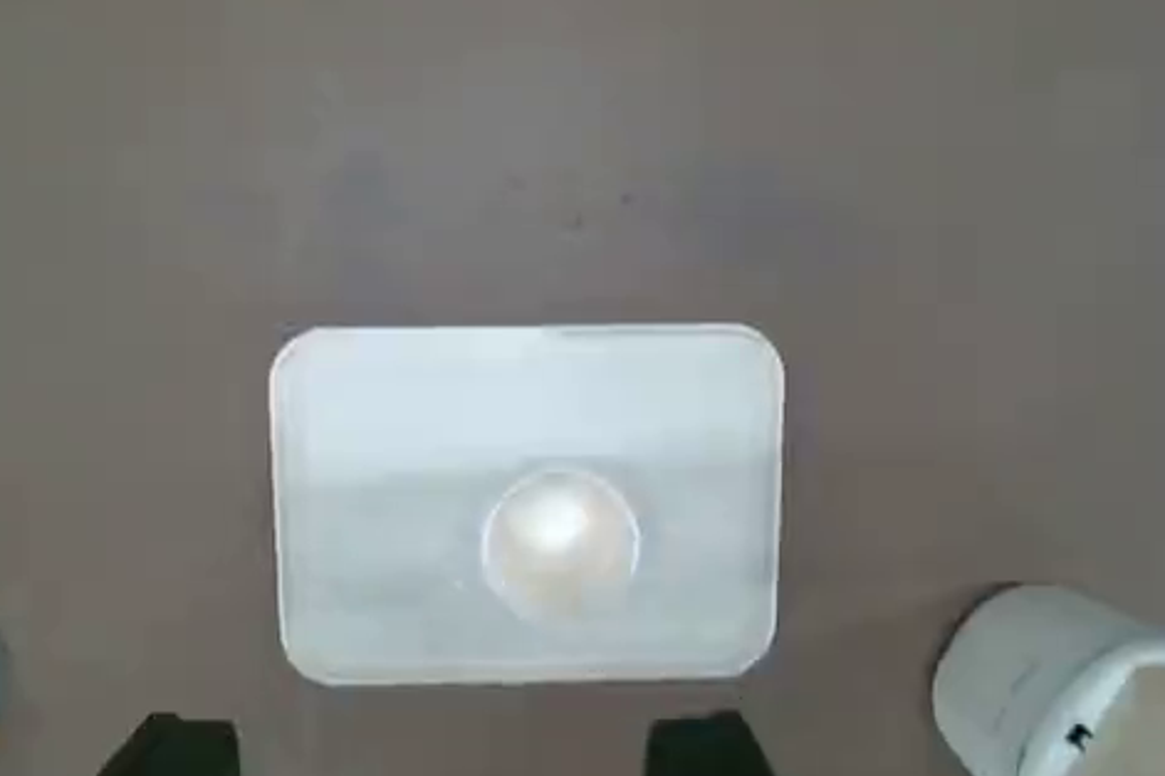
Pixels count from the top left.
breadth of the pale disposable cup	0.094 m
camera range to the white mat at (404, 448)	0.578 m
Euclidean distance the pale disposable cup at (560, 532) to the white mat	0.108 m
